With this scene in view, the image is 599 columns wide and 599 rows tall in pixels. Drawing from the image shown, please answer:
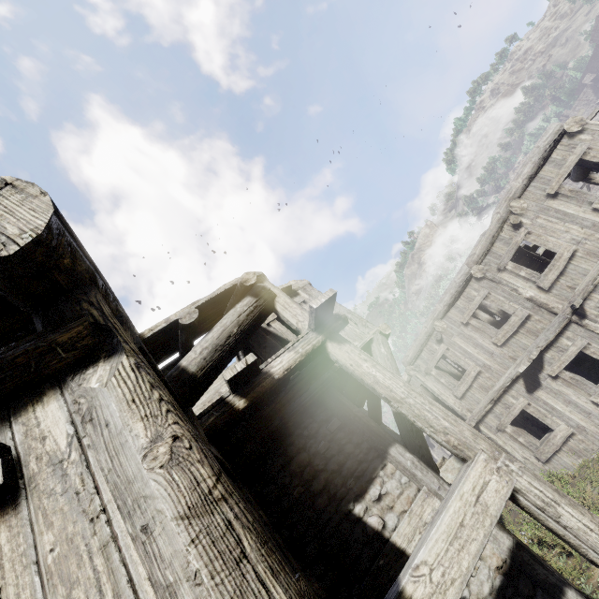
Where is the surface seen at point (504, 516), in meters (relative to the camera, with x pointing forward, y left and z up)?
(10.52, -7.22, -7.61)

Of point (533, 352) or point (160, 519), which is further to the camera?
point (533, 352)

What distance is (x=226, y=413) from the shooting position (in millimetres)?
3863

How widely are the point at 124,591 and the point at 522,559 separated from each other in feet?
19.7

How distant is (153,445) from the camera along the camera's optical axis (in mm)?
1309

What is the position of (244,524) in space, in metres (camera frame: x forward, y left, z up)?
(1.19, 0.22, -0.89)

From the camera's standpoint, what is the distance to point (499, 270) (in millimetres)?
9516

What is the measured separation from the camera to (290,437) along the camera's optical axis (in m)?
5.86

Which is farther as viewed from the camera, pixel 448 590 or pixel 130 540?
pixel 448 590

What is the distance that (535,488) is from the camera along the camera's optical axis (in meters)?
3.21

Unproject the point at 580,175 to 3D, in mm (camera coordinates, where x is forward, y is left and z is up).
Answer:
(11859, -11137, 4911)

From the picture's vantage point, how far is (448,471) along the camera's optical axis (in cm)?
1504

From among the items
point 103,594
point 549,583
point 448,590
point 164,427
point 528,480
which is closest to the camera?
point 103,594

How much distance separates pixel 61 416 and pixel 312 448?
4987 millimetres

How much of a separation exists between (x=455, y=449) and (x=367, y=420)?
242cm

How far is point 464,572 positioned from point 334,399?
3618 millimetres

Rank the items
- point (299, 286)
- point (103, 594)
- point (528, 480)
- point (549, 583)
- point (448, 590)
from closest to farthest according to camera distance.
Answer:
point (103, 594), point (448, 590), point (528, 480), point (549, 583), point (299, 286)

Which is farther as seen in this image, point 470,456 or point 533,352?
point 533,352

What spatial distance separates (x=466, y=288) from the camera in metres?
10.2

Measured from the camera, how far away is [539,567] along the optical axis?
4.43 meters

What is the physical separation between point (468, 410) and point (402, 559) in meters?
7.38

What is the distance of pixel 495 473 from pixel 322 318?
110 inches

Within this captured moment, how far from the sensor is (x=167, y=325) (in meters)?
4.56
